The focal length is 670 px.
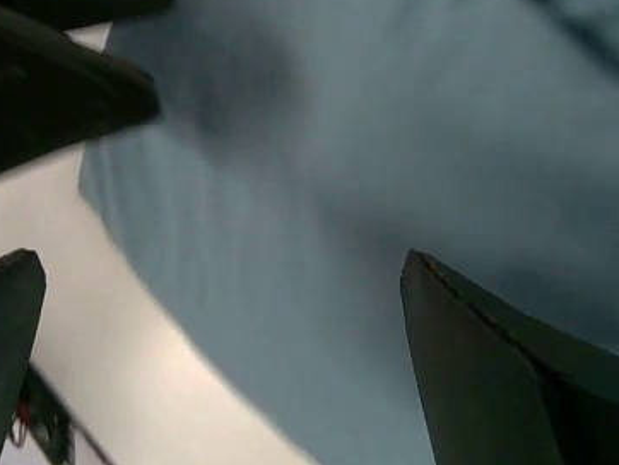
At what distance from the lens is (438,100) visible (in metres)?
0.216

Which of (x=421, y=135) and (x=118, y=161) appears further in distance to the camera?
(x=118, y=161)

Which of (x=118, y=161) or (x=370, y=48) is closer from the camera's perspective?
(x=370, y=48)

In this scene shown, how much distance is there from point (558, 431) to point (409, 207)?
0.520 feet

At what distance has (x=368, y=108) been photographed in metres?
0.235

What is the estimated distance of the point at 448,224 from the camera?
0.740ft

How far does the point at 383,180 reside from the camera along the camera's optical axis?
0.239 metres

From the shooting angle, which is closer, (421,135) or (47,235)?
(421,135)

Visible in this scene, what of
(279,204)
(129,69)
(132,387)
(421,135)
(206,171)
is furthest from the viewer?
(132,387)

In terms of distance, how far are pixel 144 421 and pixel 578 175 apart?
370mm

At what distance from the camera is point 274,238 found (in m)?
0.283

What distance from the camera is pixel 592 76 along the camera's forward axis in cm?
19.0

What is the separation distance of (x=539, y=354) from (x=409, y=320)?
0.189 ft

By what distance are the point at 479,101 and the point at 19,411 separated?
1.953 ft

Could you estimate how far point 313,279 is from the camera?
276mm

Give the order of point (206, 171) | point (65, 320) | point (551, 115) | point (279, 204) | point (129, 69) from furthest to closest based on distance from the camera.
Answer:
point (65, 320) → point (206, 171) → point (279, 204) → point (551, 115) → point (129, 69)

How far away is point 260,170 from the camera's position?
0.281 metres

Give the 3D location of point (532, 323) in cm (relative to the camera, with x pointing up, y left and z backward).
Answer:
(-1.4, -3.3, -10.5)

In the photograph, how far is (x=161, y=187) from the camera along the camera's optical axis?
323 mm

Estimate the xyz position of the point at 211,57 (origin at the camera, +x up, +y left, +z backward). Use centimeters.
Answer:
(7.5, 4.2, -28.1)

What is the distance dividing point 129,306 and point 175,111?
0.588 ft

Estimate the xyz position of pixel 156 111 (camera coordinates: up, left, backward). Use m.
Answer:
(0.033, 0.042, -0.180)

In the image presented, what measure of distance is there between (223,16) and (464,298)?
193 millimetres
